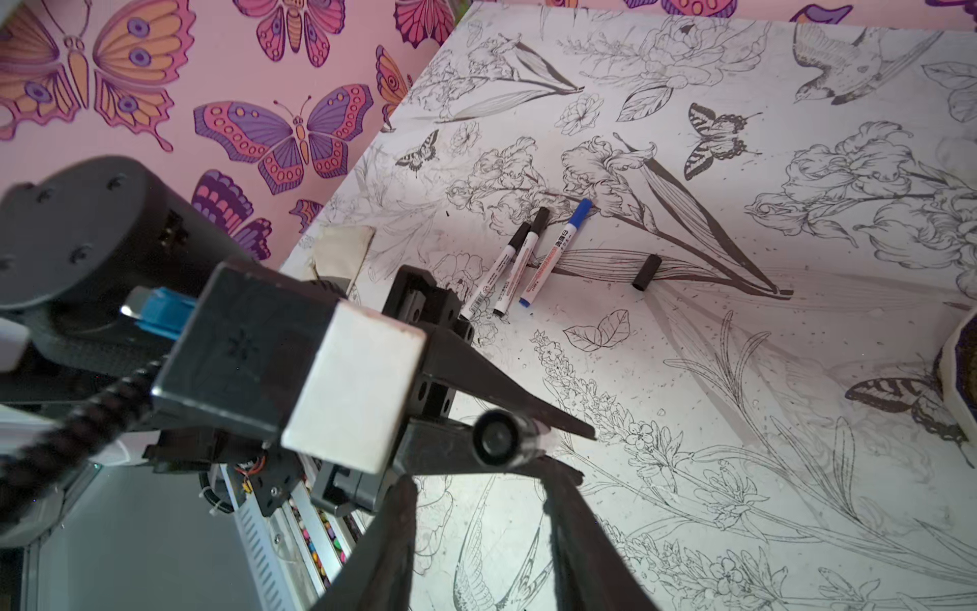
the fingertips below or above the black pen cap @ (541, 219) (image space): Below.
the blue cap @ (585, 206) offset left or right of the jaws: 12.6 cm right.
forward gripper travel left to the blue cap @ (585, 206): 33.3 cm.
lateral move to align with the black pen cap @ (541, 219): 7.9 cm right.
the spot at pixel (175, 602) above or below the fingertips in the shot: Below.
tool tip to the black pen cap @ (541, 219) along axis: 34.7 cm.
